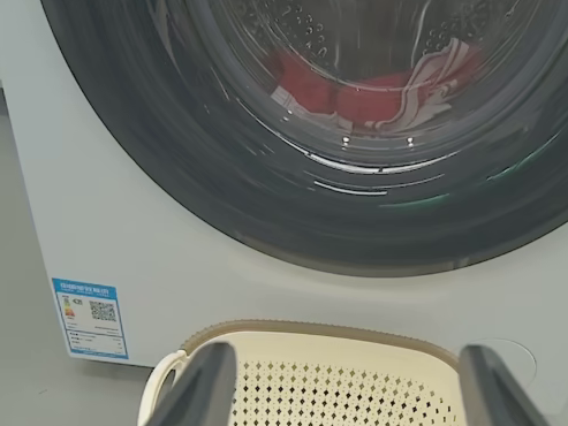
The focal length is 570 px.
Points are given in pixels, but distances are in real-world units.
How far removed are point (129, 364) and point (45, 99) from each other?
0.309m

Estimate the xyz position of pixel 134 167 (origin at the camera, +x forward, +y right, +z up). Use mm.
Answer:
(480, -120, 35)

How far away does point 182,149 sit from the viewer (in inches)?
16.93

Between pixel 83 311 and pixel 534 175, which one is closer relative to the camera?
pixel 534 175

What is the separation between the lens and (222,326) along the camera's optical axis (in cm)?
50.9

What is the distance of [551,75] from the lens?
0.401 m

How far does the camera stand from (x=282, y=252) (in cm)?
45.4

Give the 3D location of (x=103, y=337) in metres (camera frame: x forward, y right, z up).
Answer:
(0.592, -0.183, -0.129)

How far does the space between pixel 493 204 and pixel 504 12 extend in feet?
0.489

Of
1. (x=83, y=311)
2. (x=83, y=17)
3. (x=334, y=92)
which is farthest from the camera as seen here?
(x=83, y=311)

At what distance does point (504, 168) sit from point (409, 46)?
13.4 cm

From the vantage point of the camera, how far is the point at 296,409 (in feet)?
1.795

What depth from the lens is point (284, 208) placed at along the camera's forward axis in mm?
438

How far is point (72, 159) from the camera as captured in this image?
0.487 metres

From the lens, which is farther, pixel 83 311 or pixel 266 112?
pixel 83 311

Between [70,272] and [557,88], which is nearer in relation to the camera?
[557,88]

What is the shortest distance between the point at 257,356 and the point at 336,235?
158 mm

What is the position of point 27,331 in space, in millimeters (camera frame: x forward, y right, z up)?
(668, -291, -137)

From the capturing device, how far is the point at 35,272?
74.9 cm

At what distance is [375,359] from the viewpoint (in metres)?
0.514

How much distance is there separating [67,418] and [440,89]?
0.478m

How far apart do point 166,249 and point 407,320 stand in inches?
9.14

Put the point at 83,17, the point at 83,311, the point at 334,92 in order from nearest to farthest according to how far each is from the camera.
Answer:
the point at 83,17 < the point at 334,92 < the point at 83,311
